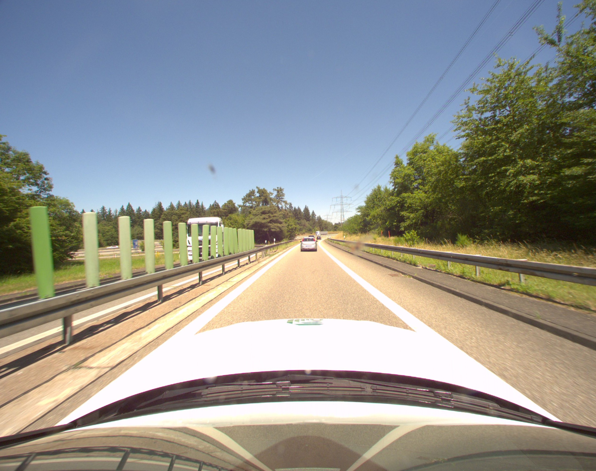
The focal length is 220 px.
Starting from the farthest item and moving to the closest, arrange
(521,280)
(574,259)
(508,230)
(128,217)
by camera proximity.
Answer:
(508,230)
(574,259)
(521,280)
(128,217)

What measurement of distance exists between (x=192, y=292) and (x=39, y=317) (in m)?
3.38

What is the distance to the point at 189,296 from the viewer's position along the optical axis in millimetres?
5740

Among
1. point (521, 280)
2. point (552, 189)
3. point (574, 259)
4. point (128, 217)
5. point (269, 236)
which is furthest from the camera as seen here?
point (269, 236)

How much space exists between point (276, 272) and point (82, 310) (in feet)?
21.8

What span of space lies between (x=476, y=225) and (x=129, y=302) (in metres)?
22.7

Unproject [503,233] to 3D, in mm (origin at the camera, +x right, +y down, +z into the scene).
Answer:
(12726, -76, 14090)

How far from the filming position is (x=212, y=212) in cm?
7825

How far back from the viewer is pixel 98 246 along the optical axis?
3.68 metres

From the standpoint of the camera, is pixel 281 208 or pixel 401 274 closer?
pixel 401 274

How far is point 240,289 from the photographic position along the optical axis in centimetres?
641

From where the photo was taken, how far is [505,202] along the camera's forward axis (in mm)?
15697

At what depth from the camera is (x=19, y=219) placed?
18.5m

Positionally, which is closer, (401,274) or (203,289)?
(203,289)

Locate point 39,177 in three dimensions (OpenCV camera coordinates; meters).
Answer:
(-25.87, -5.53, 21.94)

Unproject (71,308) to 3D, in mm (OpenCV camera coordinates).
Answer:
(-3266, 1034, 3157)

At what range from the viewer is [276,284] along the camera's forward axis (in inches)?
275

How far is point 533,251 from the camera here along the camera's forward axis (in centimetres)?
965

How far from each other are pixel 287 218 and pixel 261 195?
11.3 meters

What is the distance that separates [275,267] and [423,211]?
69.7 ft

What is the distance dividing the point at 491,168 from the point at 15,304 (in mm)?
20394

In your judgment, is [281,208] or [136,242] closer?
[281,208]

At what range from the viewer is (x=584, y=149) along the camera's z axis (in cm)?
849
